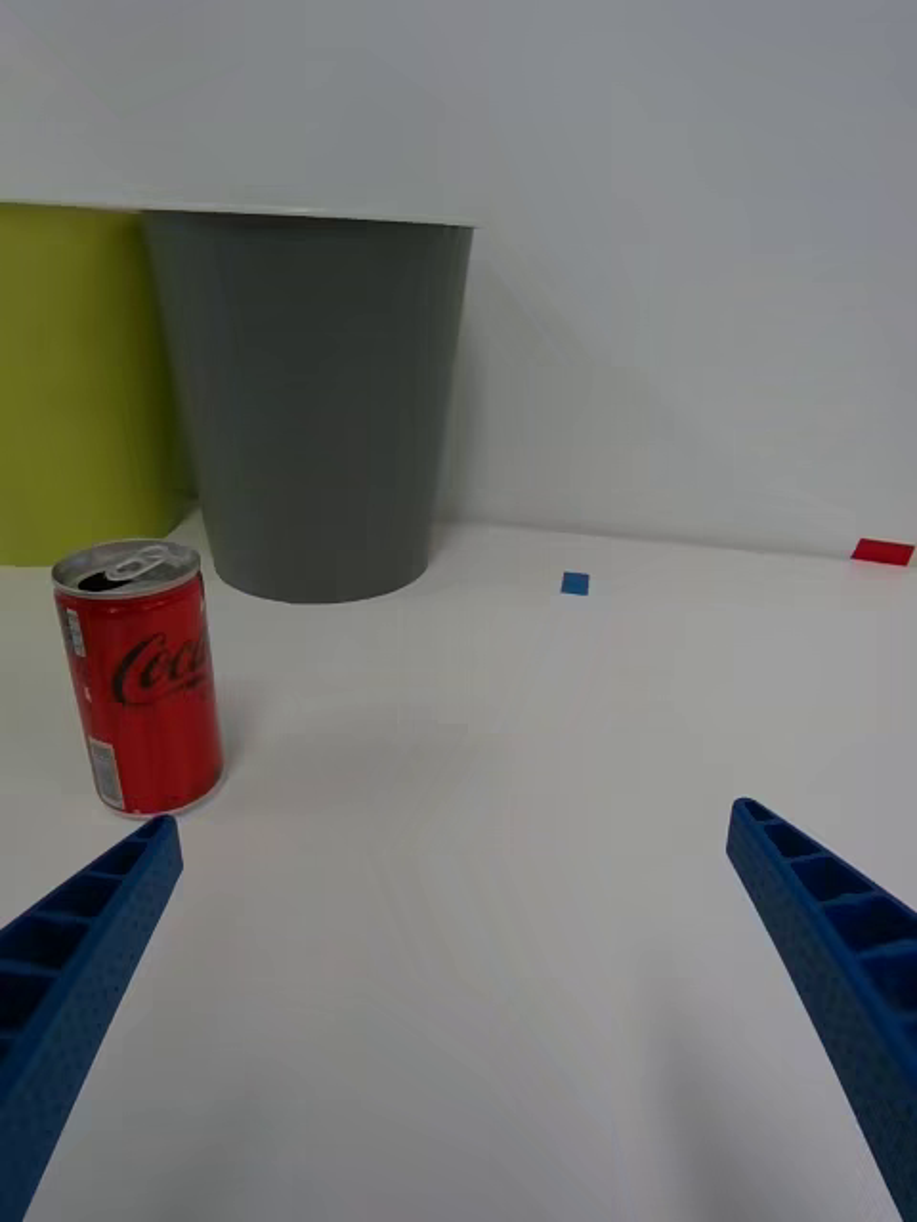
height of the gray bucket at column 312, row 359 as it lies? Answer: 22.0cm.
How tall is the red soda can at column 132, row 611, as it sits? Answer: 10.4cm.
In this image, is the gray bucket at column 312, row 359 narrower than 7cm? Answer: No.
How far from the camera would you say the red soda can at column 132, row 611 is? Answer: 26.2cm.
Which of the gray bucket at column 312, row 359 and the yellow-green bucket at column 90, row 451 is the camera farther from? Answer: The yellow-green bucket.
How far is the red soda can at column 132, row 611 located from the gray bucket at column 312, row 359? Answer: 20.6cm.
